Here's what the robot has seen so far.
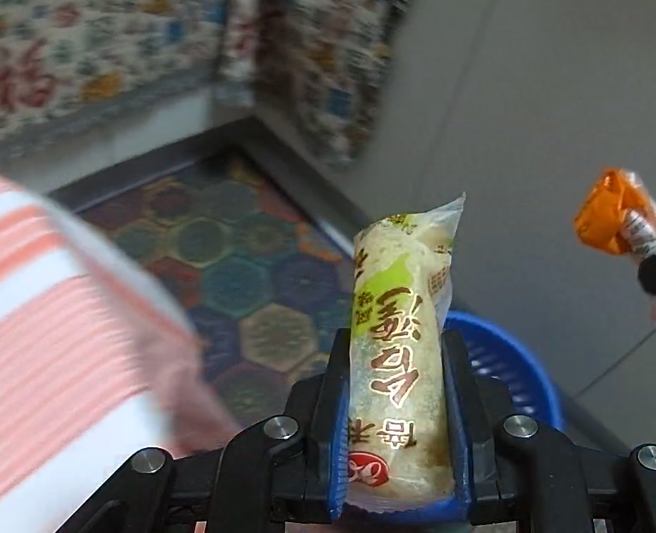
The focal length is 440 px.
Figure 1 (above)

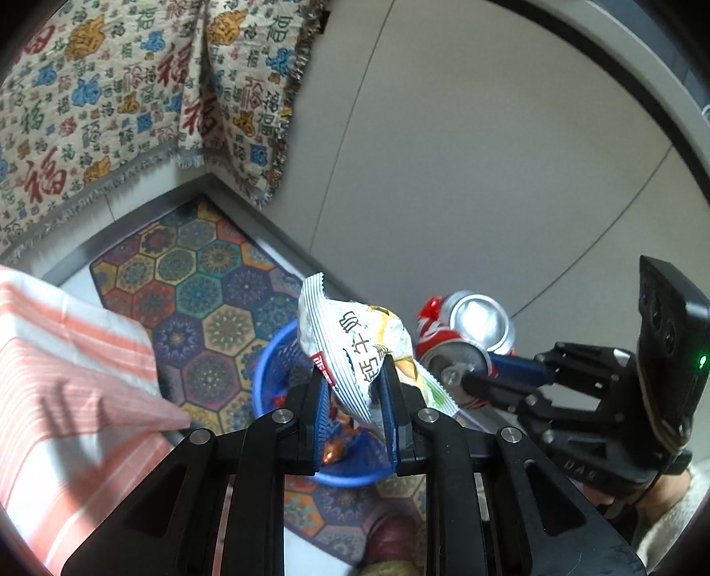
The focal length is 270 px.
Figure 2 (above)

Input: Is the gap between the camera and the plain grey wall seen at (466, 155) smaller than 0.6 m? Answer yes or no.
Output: yes
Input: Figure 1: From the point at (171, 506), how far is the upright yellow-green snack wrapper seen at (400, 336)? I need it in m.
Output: 0.067 m
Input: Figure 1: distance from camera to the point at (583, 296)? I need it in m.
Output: 0.584 m
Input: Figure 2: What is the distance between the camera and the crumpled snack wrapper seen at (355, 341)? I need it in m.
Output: 0.111 m
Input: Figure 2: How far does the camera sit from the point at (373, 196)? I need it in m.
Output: 0.481 m
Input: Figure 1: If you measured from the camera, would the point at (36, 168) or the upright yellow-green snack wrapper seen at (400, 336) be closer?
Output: the upright yellow-green snack wrapper seen at (400, 336)
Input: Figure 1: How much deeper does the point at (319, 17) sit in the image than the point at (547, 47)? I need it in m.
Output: 0.184 m
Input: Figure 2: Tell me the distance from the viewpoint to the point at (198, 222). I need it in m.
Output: 0.803 m
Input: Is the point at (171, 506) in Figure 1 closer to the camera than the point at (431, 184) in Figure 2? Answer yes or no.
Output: yes
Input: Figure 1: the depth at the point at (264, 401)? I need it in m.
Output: 0.726 m
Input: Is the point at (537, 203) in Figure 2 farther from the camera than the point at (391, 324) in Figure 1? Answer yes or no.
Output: yes
